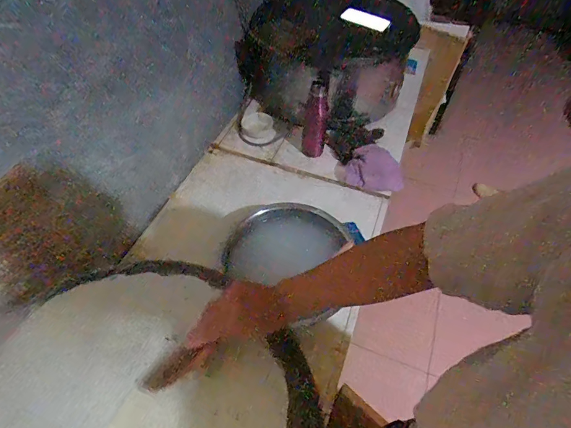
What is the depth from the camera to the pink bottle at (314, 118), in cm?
107.6
